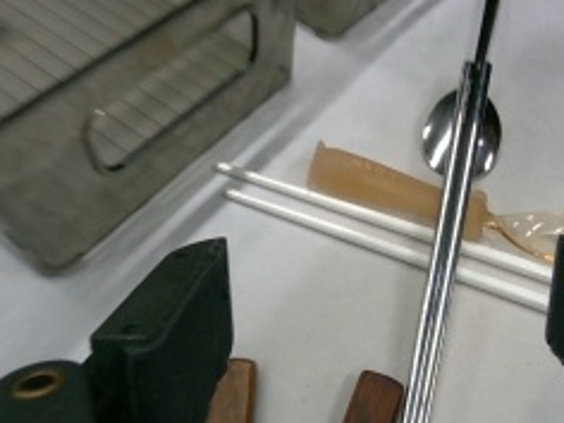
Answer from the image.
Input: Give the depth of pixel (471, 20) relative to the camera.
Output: 0.305 metres
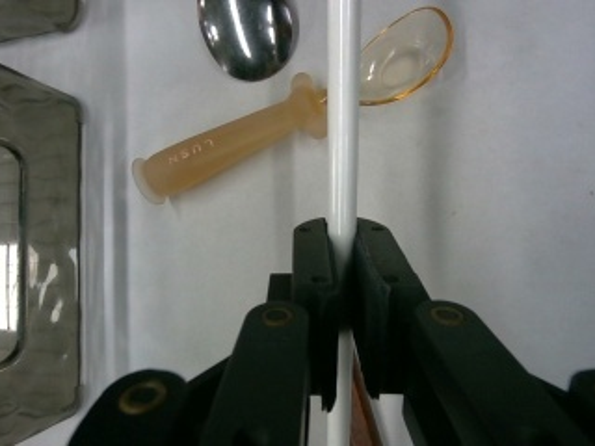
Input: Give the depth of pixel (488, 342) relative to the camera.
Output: 0.062 metres
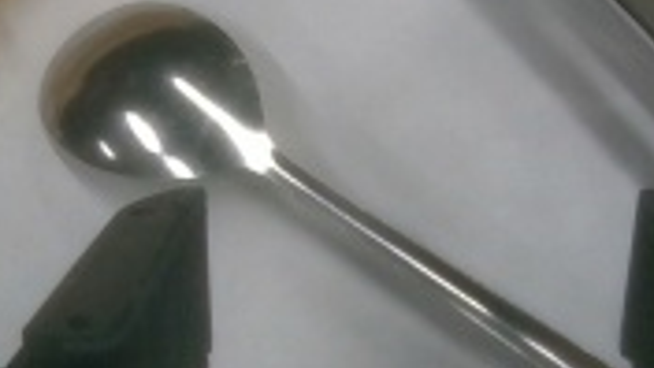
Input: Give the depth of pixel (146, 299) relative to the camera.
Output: 0.076 metres
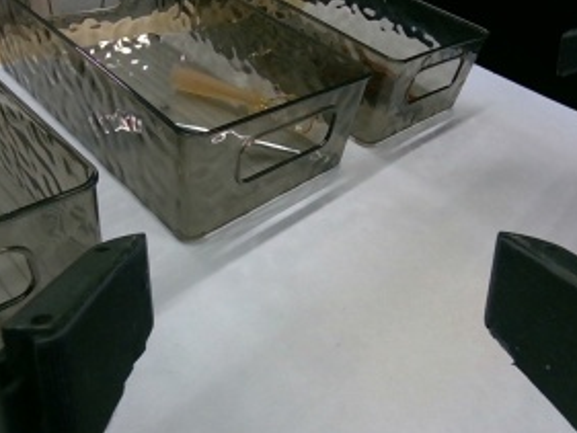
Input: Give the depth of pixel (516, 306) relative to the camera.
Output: 0.088 metres
